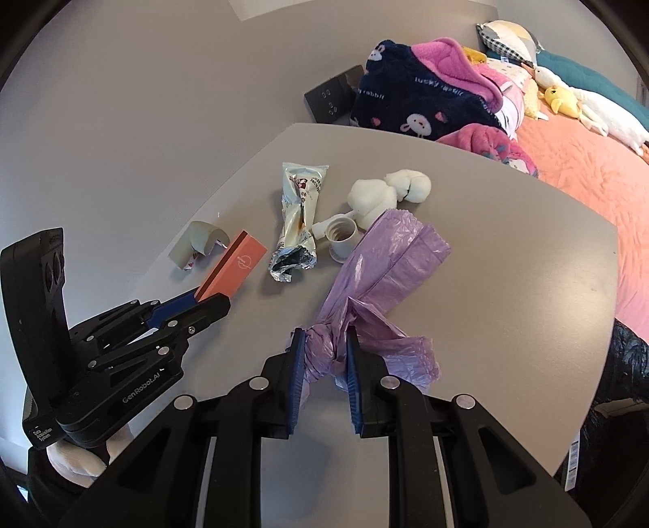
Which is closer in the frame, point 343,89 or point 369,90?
point 369,90

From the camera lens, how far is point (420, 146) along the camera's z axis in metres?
0.241

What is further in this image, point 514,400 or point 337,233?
point 337,233

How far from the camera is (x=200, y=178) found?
314 mm

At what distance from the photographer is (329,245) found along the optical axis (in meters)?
0.208

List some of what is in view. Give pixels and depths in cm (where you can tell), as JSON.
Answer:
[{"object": "crumpled purple plastic bag", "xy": [377, 260], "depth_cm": 12.2}, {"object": "white cap", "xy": [343, 238], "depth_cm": 19.3}, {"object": "orange cover", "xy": [588, 182]}, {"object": "box", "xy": [235, 265], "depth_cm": 17.2}, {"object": "foil snack wrapper", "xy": [298, 219], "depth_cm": 22.2}]

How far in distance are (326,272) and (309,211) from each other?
0.208 ft

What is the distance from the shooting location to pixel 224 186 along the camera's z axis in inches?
13.40

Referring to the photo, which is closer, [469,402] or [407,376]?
[469,402]

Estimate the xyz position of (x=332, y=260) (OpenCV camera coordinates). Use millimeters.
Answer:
(5, -11, 205)

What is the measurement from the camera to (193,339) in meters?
0.216

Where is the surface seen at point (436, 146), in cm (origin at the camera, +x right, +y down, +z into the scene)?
(12.4, -14.4, 23.4)

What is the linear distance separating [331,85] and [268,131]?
0.531ft

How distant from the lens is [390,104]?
342 mm

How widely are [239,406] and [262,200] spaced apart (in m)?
0.260

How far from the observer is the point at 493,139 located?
25.2cm

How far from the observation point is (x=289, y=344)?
0.584ft

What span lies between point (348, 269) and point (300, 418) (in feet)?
0.358
